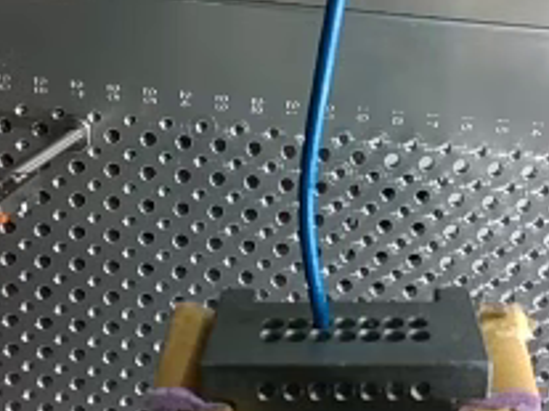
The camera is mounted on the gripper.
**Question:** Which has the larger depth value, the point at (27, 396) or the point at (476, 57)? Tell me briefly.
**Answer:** The point at (27, 396), it's more distant.

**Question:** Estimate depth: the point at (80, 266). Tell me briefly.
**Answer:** Roughly 48.9 cm from the viewpoint.

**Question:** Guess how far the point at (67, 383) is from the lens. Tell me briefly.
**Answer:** The point at (67, 383) sits about 50.9 cm away.

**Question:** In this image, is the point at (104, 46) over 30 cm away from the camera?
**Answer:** Yes.

